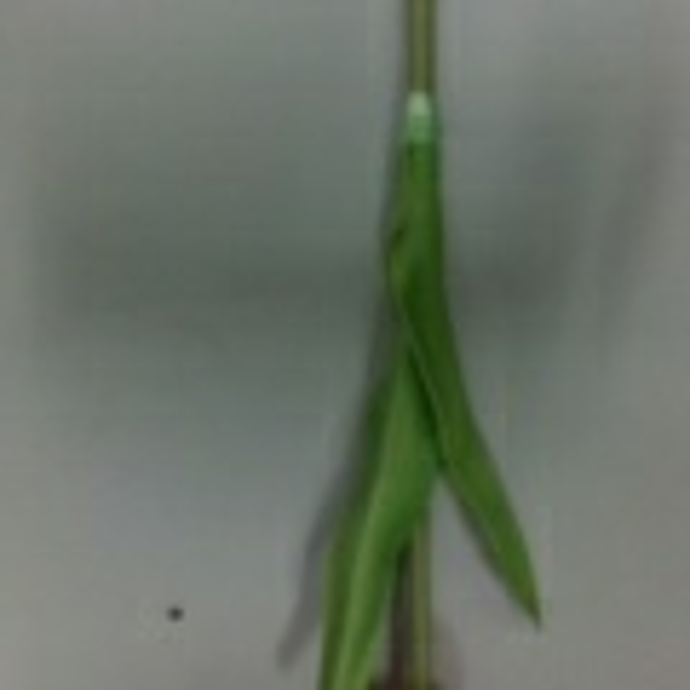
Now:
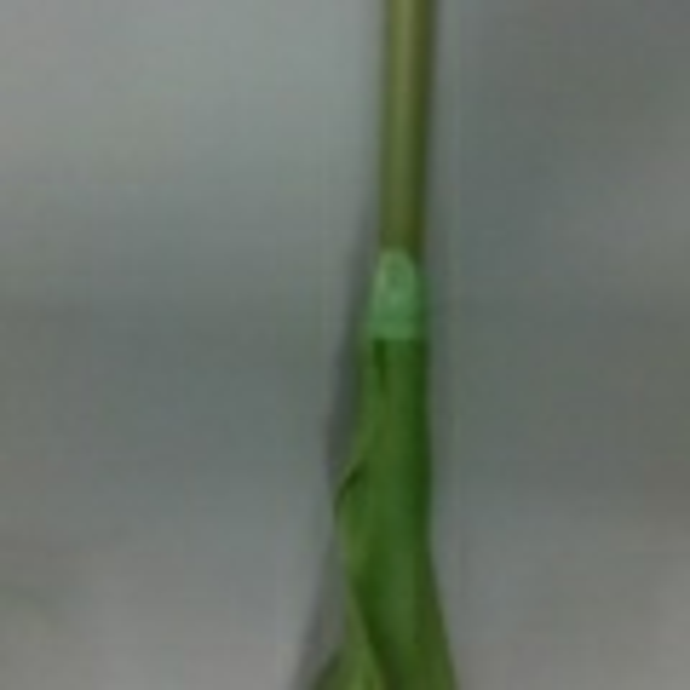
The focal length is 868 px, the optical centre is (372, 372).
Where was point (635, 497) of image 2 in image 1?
[570, 248]
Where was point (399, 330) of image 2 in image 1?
[421, 137]
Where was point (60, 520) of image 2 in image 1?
[225, 278]
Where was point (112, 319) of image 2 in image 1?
[256, 146]
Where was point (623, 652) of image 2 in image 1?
[570, 354]
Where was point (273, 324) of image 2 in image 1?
[349, 146]
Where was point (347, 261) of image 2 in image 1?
[391, 104]
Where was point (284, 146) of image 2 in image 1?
[353, 36]
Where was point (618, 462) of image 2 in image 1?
[558, 226]
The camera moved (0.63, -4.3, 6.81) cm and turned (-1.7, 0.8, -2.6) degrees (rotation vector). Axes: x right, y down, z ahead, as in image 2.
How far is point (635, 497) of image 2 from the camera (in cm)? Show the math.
In image 1: (570, 248)
Lens distortion: small
With the camera's turn undone = (570, 248) rotated by (1.7, -0.8, 2.6) degrees = (564, 231)
Parallax in y = 231 - 497 = -266 px
Pixels from centre = 231 - 372 = -141 px
Depth = (focal length × move down - pixels from centre × move ahead) / parallax = (868 × (-4.3) - (-141) × 6.81) / (-266) = (-3732.4 - (-960.21)) / (-266) = -2772.19 / (-266) = 10.4 cm
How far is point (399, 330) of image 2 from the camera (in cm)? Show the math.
In image 1: (421, 137)
Lens distortion: small
With the camera's turn undone = (421, 137) rotated by (1.7, -0.8, 2.6) degrees = (420, 112)
Parallax in y = 112 - 330 = -218 px
Pixels from centre = 112 - 372 = -260 px
Depth = (focal length × move down - pixels from centre × move ahead) / parallax = (868 × (-4.3) - (-260) × 6.81) / (-218) = (-3732.4 - (-1770.6)) / (-218) = -1961.8 / (-218) = 9.0 cm
